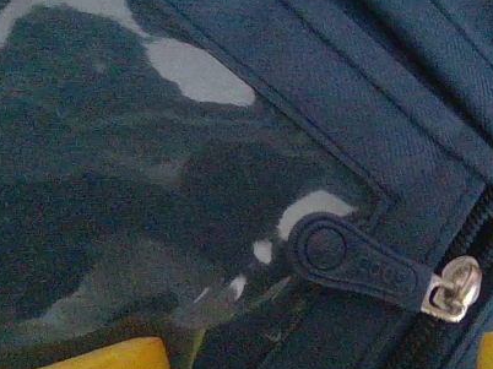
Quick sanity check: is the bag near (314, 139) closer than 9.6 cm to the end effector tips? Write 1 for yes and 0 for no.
1

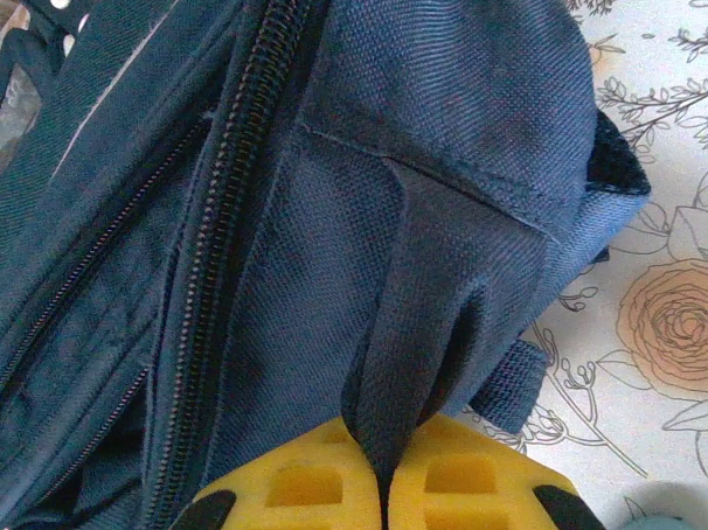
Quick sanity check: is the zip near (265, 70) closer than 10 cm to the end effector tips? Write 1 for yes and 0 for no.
1

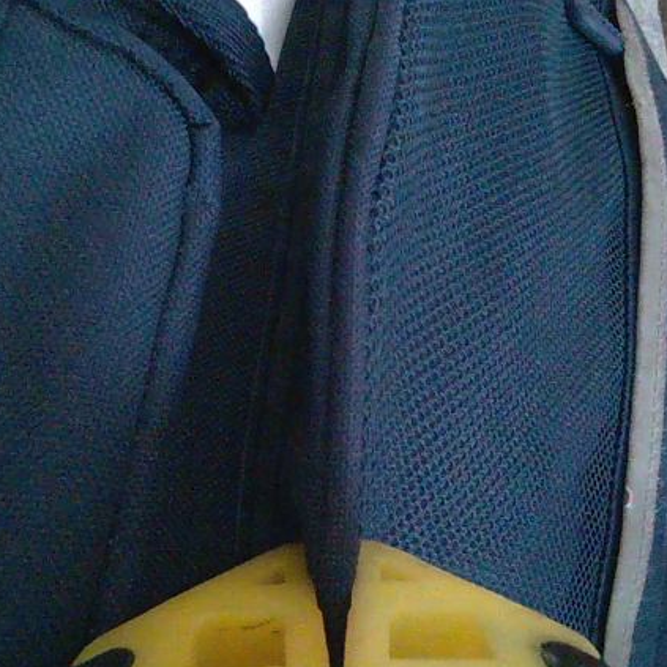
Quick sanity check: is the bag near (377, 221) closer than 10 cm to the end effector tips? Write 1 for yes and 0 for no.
1

